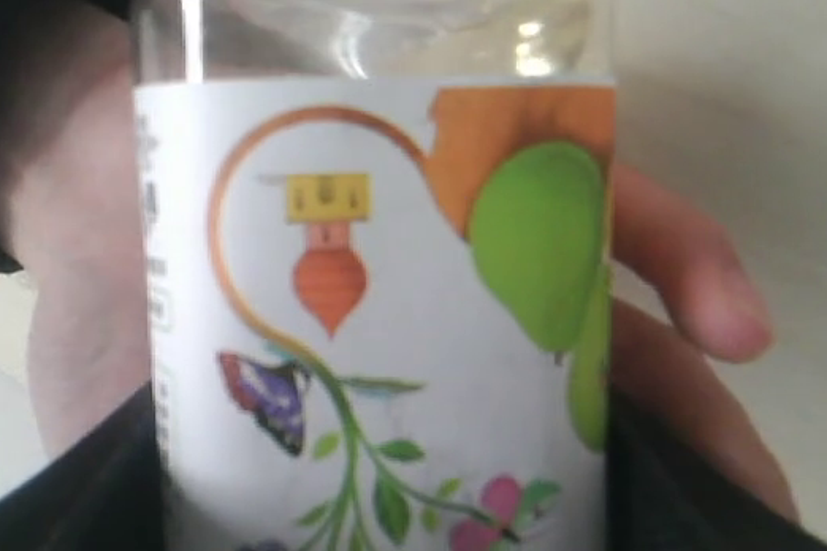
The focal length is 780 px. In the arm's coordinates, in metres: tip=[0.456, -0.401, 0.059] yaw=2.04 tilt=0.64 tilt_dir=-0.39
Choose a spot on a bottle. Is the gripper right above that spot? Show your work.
Bottle: pixel (374, 360)
Going straight down, the gripper lands at: (572, 159)
Gap right in the image ≈ 0.007 m (measured in the arm's xy plane; from this camera angle, the point appears left of the landing spot)
Gap up in the image ≈ 0.044 m (measured in the arm's xy plane; from this camera angle, the point appears below the landing spot)
Image right, in the arm's axes = (cos(yaw), sin(yaw)) = (cos(2.04), sin(2.04)) = (-0.452, 0.892)
Image up, in the arm's axes = (-sin(yaw), cos(yaw)) = (-0.892, -0.452)
Move = gap right · image right + gap up · image up = 0.007 · (-0.452, 0.892) + 0.044 · (-0.892, -0.452) = (-0.042, -0.014) m
Goal = tip + move = (0.456, -0.401) + (-0.042, -0.014) = (0.414, -0.415) m
Distance to move = √((-0.042)² + (-0.014)²) = 0.044 m
Lined up (within 0.02 m)? 0.044 ≥ 0.02, so no
